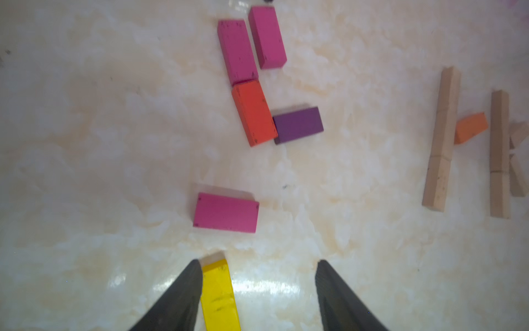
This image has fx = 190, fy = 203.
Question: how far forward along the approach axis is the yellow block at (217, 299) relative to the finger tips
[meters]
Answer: I'd say 0.037 meters.

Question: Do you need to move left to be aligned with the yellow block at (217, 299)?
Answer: yes

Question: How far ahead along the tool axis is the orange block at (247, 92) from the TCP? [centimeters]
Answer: 14.1 centimeters ahead.

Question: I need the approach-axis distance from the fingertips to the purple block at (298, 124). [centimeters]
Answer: 14.4 centimeters forward.

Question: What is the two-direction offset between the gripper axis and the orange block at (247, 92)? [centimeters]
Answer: Shift 1.2 centimeters to the left and 6.3 centimeters up.

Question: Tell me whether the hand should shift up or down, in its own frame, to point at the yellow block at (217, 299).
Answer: In the gripper's frame, pointing straight at the yellow block at (217, 299) requires the gripper to move down.

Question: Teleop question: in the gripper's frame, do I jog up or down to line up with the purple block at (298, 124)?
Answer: For pointing at the purple block at (298, 124), the required vertical shift in the gripper's own frame is up.

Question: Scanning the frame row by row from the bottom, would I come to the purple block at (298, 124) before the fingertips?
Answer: No.

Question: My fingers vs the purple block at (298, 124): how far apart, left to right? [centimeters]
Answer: I'd say 4.5 centimeters to the right.

